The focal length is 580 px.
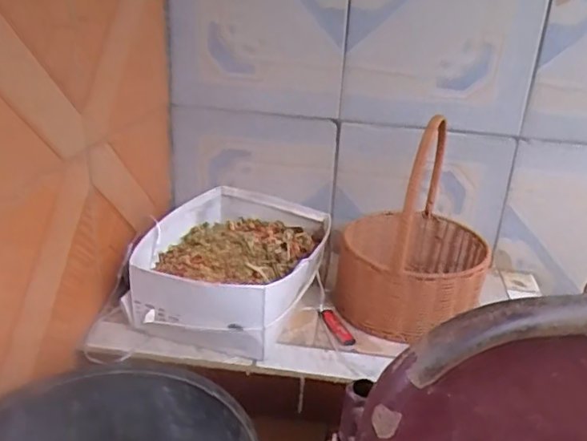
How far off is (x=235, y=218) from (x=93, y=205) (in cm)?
29.9

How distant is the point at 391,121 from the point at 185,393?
56.8 centimetres

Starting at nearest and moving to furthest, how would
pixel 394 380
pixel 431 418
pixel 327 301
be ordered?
pixel 394 380, pixel 431 418, pixel 327 301

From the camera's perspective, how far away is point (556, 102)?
92.7 centimetres

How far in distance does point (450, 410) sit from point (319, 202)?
2.539ft

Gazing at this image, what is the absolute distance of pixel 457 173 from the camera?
1.00m

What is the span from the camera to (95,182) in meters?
0.78

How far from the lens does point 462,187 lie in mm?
1017

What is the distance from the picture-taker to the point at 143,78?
734 millimetres

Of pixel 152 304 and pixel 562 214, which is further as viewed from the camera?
pixel 562 214

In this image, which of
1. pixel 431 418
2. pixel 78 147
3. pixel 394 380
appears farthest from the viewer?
pixel 78 147

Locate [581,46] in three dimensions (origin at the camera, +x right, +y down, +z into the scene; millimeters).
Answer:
(441, -266, 886)

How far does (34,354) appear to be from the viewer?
0.69m

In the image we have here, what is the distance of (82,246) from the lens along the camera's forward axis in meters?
0.77

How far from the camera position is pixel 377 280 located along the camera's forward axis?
81.7cm

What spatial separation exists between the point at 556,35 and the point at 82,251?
2.491 ft

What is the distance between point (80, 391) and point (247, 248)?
32.5cm

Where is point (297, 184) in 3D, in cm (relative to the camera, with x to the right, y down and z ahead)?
(0.7, -6.7, 106.4)

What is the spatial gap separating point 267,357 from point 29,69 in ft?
1.49

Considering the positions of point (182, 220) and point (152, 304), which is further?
point (182, 220)

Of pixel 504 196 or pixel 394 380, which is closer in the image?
pixel 394 380

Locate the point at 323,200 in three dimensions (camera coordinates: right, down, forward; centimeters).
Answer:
(5.4, -3.8, 106.4)

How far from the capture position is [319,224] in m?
0.98
